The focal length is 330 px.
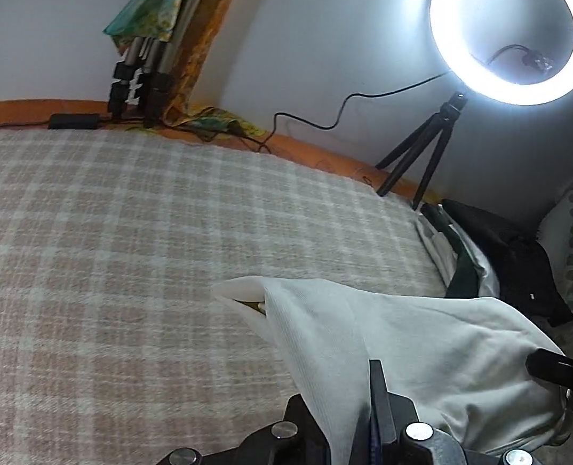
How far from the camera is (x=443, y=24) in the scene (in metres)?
0.352

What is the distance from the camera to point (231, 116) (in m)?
0.445

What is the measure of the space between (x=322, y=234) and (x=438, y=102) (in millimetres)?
319

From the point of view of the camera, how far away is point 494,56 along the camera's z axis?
1.212 feet

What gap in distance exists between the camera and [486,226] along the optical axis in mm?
384

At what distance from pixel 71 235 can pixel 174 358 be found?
137 mm

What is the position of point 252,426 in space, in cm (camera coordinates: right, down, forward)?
(-2.7, 12.6, 18.8)

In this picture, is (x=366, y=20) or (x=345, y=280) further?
(x=366, y=20)

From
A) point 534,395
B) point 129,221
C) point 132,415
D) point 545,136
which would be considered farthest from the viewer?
point 545,136

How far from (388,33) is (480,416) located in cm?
46.3

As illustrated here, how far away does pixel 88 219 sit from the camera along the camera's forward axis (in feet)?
0.818

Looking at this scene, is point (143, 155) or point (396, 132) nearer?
point (143, 155)

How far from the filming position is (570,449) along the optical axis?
26.6 centimetres

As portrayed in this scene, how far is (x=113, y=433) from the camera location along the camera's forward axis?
0.489 feet

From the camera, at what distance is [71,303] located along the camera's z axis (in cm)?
19.5

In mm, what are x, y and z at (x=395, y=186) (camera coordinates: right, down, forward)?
(184, -82, 539)

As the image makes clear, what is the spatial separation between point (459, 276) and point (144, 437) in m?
0.356

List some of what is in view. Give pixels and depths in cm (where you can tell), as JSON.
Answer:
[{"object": "small cream-white garment", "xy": [427, 338]}, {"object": "checked bedspread", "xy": [73, 258], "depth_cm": 21.9}, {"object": "folded tripod", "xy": [144, 82], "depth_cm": 34.7}, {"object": "small tripod", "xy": [447, 112], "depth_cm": 43.1}]
